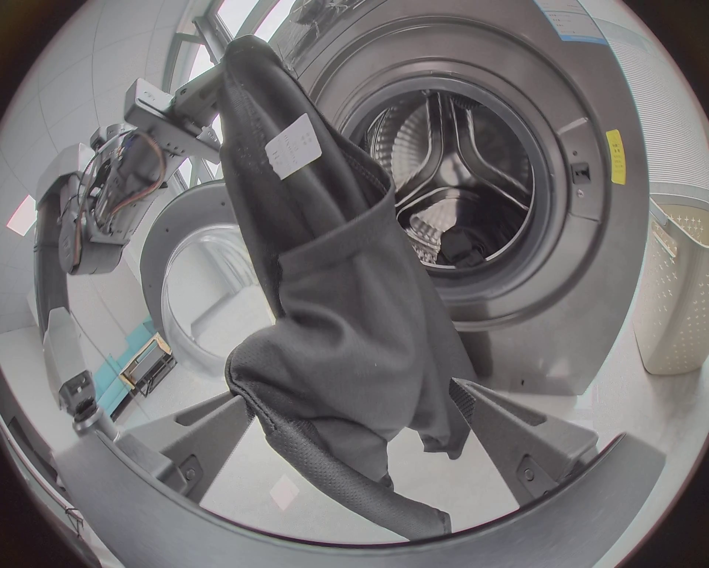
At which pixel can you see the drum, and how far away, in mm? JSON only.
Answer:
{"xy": [457, 192], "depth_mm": 444}

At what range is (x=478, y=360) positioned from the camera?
0.346 meters

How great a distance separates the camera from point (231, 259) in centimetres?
32.6

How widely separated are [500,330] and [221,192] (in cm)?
53.9

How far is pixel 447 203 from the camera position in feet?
1.577

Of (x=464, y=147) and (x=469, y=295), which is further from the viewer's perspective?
(x=464, y=147)

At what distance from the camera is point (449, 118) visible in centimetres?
32.7

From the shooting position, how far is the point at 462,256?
0.314m

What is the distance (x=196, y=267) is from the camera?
12.03 inches

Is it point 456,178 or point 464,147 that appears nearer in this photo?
point 464,147

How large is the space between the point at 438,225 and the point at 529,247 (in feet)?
1.241

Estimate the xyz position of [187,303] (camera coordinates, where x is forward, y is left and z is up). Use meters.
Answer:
(0.318, 0.350, -0.040)

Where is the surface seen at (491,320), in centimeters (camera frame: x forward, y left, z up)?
(28.0, -22.8, -6.1)

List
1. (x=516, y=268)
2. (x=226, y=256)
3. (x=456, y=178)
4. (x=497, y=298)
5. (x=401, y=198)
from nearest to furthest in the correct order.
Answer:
(x=516, y=268) < (x=497, y=298) < (x=226, y=256) < (x=456, y=178) < (x=401, y=198)

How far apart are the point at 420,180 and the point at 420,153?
7.4 cm

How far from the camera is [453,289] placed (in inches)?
11.97

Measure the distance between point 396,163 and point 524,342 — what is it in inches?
20.80

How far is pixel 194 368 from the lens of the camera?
34.4 centimetres
